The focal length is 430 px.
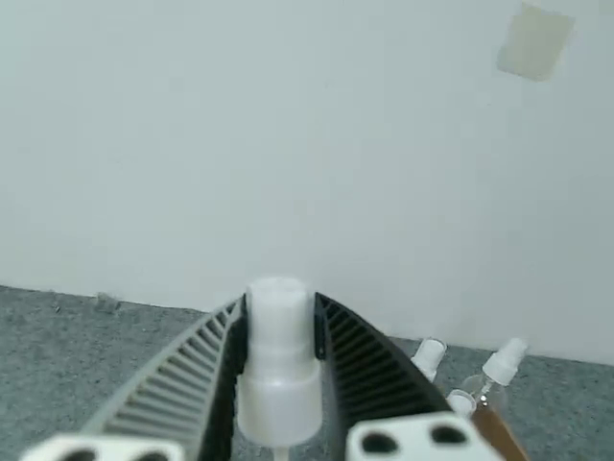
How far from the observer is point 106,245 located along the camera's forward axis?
2.021ft

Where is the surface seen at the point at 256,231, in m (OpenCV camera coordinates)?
(-0.069, -0.003, 0.597)

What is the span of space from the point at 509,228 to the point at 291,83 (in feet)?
1.11

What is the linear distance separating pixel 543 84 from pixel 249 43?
0.32 metres

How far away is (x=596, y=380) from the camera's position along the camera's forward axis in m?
0.62

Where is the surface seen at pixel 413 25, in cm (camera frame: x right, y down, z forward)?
(10.9, -21.3, 44.5)

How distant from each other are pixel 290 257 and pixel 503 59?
1.177 ft

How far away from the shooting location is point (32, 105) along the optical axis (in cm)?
51.0

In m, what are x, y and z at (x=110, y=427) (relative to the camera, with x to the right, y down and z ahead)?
(-0.036, 0.035, 0.079)

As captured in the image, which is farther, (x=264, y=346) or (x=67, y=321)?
(x=67, y=321)

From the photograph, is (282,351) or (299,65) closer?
(282,351)

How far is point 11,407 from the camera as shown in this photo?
44.2 centimetres

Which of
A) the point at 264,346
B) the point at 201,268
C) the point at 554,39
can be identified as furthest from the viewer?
the point at 201,268

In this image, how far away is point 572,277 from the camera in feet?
2.01

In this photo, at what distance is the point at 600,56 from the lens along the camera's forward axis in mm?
451

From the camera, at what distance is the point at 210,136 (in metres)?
0.52

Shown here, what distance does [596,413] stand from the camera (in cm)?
57.1

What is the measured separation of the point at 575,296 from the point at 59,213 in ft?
2.40

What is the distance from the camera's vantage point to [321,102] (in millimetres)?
489

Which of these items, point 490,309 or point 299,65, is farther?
point 490,309

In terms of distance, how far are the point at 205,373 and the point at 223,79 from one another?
444 millimetres

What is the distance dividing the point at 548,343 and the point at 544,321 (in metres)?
0.04

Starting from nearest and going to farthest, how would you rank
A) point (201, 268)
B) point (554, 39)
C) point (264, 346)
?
1. point (264, 346)
2. point (554, 39)
3. point (201, 268)
